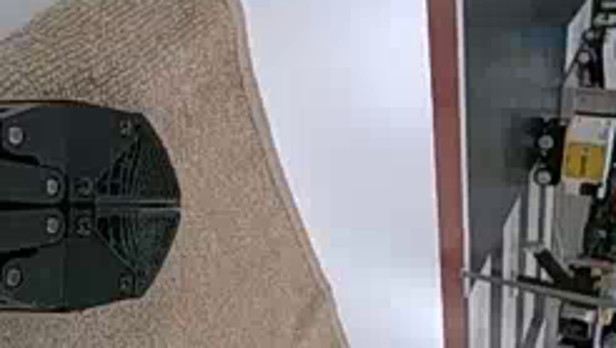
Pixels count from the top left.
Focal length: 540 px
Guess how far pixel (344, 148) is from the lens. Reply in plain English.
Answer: Depth: 38.1 centimeters.
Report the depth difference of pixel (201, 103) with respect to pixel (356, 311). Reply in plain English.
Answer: Estimated -17.7 centimeters.
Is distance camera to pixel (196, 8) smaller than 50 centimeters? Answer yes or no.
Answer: Yes.
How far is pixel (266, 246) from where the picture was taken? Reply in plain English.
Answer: Approximately 30.7 centimeters.
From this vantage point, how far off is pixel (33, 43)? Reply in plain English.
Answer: 19.4 centimeters from the camera.
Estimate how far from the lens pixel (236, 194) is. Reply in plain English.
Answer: 28.1 centimeters from the camera.
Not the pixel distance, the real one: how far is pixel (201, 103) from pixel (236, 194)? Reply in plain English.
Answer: My estimate is 5.2 centimeters.
